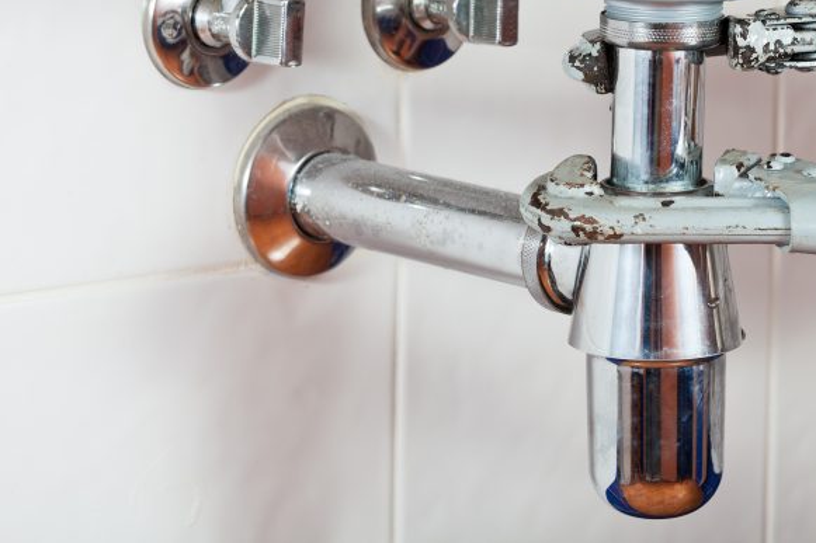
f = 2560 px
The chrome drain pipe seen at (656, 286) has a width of 6.4 cm.
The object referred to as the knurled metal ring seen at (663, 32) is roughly 5.3 cm long.
